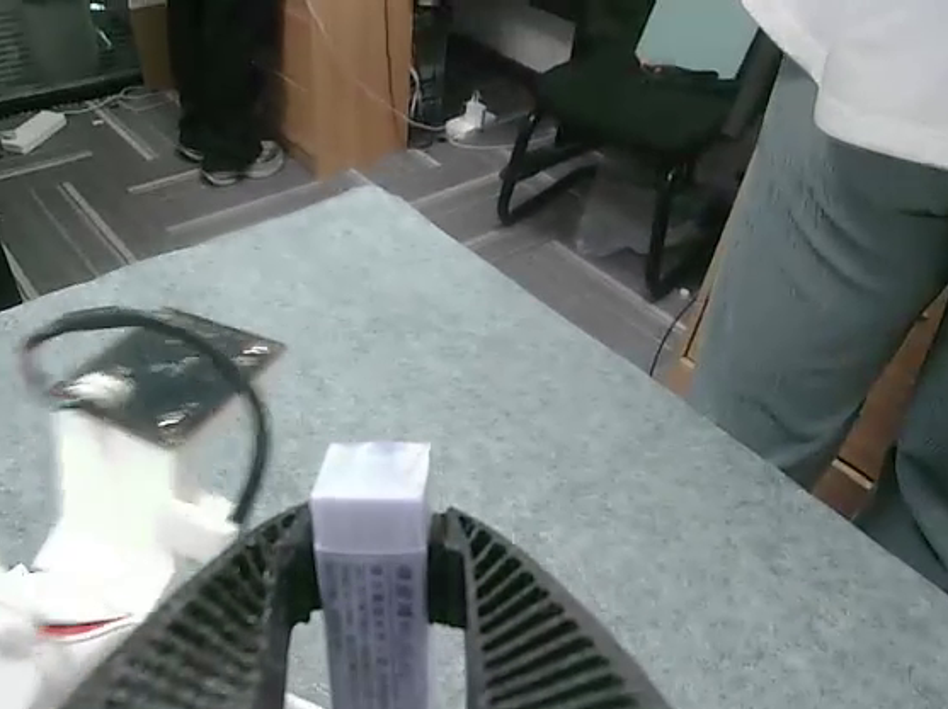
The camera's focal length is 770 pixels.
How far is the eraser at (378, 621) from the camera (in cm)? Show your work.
True size ≈ 1.7 cm
Endpoints: (326, 621), (428, 621)
Size in the image = 428 - 326 = 102 px
Depth = focal length × true size / size in the image = 770 × 1.7 / 102 = 12.8 cm
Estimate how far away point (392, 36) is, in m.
1.816
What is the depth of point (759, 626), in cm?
43.7
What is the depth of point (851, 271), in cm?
57.7
